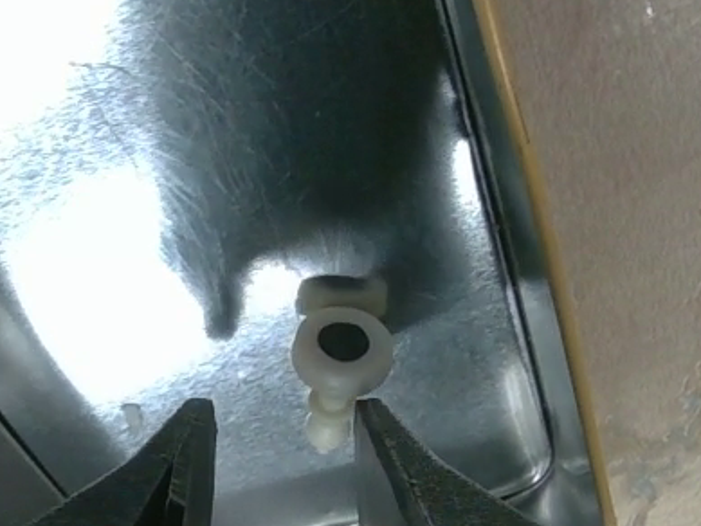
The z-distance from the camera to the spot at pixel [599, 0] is 0.132 m.
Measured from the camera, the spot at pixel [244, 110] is 0.137 m away.
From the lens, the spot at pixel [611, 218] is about 0.153 m away.
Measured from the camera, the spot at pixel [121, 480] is 0.097 m away.
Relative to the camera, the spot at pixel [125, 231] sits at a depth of 0.148 m.
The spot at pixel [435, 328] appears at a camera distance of 0.162 m.
